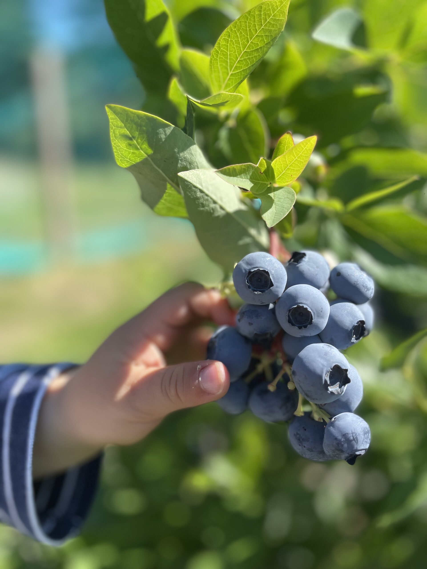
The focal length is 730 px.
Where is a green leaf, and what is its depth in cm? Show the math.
Pixel: (153, 156)
Edges: (114, 105), (184, 215)
Span in the image = sqrt((184 - 114)^2 + (215 - 105)^2) = 130 px
Real span ≈ 3.7 cm
Distance = focal length * real span / span in the image = 730 * 3.7 / 130 = 20.8 cm
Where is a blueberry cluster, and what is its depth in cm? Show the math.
Pixel: (299, 350)
Edges: (277, 259), (318, 459)
Span in the image = sqrt((318 - 277)^2 + (459 - 259)^2) = 204 px
Real span ≈ 6.1 cm
Distance = focal length * real span / span in the image = 730 * 6.1 / 204 = 21.8 cm
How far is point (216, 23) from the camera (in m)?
0.280
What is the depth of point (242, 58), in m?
0.219
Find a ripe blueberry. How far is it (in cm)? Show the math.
Pixel: (320, 373)
Edges: (309, 345), (331, 400)
Span in the image = sqrt((331 - 309)^2 + (400 - 345)^2) = 59 px
Real span ≈ 1.7 cm
Distance = focal length * real span / span in the image = 730 * 1.7 / 59 = 21.0 cm
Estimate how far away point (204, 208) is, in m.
0.219
